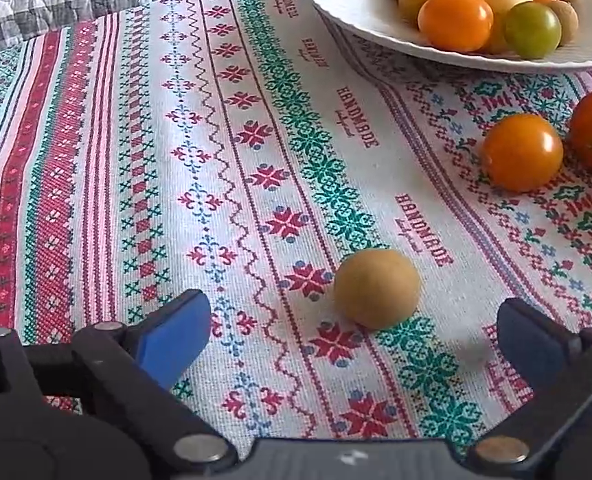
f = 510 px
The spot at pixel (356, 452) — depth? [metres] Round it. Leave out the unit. 0.06
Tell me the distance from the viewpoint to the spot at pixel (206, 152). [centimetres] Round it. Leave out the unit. 23
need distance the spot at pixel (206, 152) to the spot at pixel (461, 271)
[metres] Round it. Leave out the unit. 0.13
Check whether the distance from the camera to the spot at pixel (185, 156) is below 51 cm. yes
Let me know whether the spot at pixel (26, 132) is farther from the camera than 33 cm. no
